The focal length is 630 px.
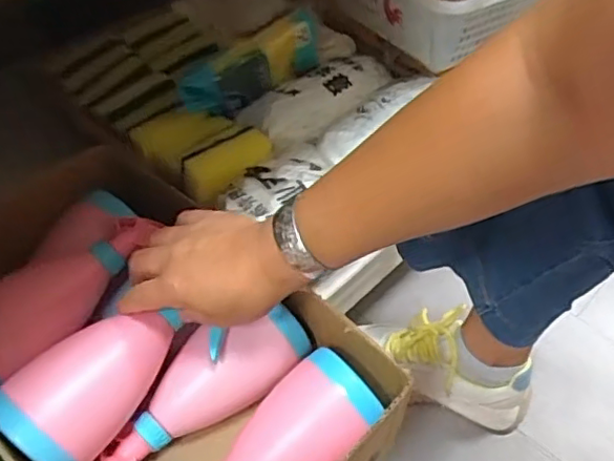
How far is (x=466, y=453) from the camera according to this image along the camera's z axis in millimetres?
722

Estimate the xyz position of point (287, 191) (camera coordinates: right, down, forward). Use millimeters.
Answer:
(-18, -36, 604)

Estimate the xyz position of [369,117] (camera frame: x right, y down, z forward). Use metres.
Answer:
(0.069, -0.121, 0.689)

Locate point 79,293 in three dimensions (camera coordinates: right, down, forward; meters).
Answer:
(-0.193, 0.055, 0.545)

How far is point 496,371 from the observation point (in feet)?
2.243

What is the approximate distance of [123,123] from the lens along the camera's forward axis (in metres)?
0.732

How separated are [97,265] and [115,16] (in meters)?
0.395

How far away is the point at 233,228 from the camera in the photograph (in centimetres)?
46.0

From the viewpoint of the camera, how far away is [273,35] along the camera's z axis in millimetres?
707

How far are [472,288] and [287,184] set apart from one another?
0.706 feet

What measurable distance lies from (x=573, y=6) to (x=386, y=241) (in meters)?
0.166

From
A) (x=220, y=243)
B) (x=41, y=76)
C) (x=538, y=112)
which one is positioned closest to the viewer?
(x=538, y=112)

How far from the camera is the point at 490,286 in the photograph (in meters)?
0.585

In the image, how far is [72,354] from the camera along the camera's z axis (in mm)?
468

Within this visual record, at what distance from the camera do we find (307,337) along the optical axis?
0.524 m

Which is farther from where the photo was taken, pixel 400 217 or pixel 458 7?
pixel 458 7

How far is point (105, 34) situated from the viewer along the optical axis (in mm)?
806

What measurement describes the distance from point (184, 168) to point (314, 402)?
0.273 meters

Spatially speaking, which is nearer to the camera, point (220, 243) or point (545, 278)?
point (220, 243)

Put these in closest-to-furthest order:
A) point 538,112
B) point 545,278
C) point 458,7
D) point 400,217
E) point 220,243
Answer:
1. point 538,112
2. point 400,217
3. point 220,243
4. point 545,278
5. point 458,7

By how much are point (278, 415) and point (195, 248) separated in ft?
0.477

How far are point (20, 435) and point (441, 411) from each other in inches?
19.23

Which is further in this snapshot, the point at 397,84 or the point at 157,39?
the point at 157,39
